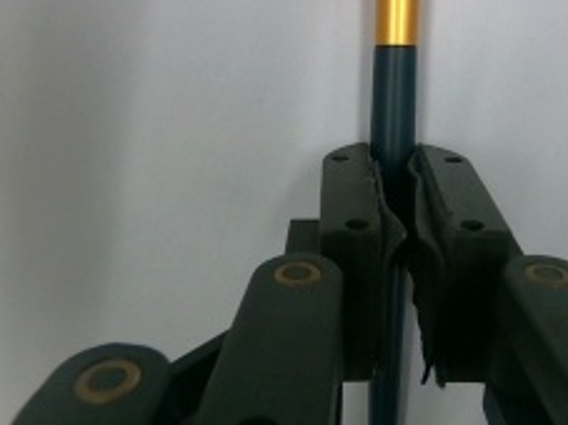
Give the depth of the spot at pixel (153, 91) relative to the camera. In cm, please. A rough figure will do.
About 10 centimeters
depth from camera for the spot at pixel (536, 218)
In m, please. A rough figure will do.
About 0.10 meters
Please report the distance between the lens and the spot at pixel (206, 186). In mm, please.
About 108 millimeters
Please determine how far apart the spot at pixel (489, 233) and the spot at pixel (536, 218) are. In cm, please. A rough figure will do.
About 4 centimeters
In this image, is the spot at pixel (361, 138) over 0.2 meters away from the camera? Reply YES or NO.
NO
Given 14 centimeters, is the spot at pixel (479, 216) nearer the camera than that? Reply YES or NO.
YES
